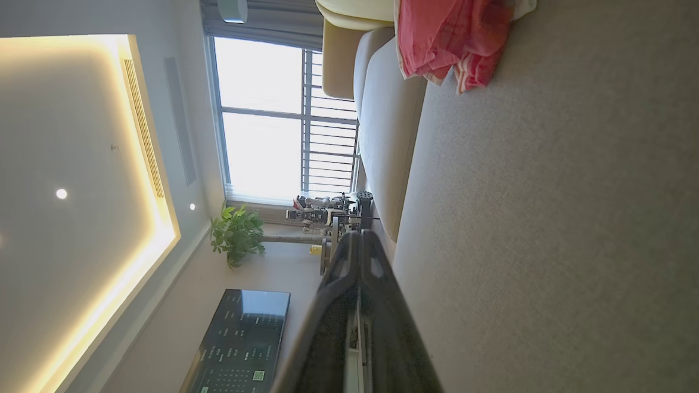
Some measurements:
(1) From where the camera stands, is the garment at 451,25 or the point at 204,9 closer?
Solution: the garment at 451,25
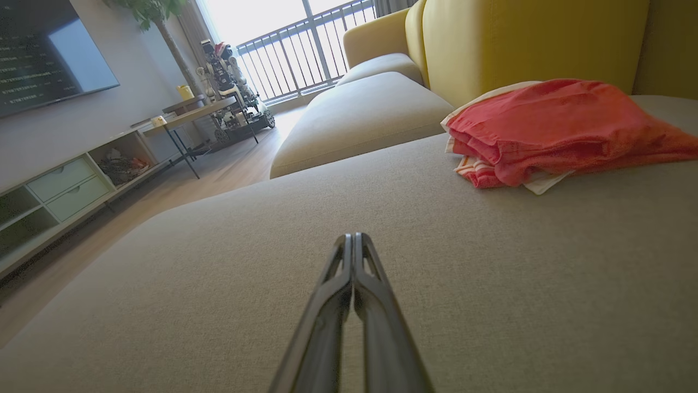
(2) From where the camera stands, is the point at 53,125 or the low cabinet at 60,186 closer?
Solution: the low cabinet at 60,186
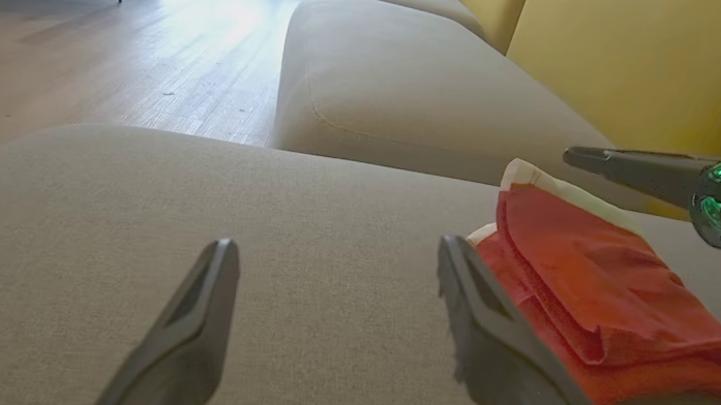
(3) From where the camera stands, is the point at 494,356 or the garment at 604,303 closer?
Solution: the point at 494,356
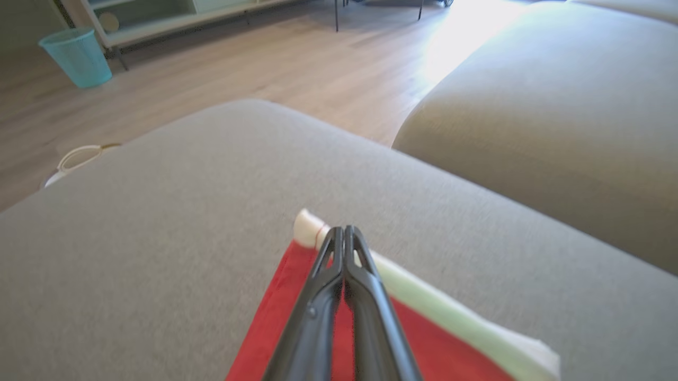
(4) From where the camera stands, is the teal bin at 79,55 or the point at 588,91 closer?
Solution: the point at 588,91
